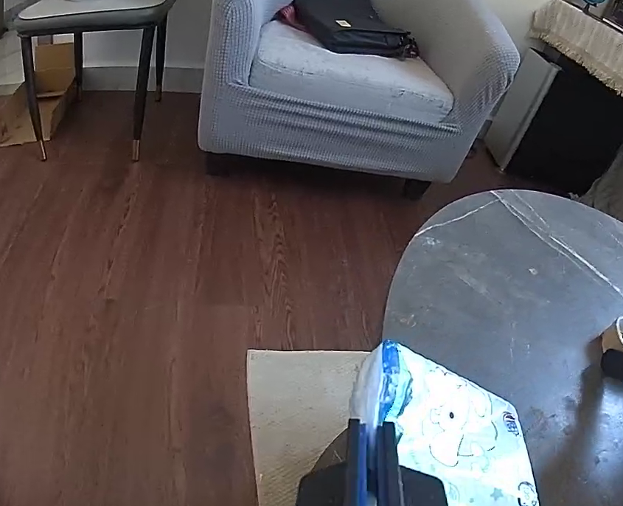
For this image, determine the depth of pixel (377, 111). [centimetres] 100.2 cm, roughly.
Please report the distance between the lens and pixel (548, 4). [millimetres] It's roughly 1348 mm from the lens.
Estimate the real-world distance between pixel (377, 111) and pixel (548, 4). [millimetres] Around 1007 mm, point to point.
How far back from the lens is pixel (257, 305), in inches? Roughly 35.5 in from the viewpoint.
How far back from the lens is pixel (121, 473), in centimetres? I'd estimate 60.4 cm.
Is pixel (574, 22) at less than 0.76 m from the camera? no
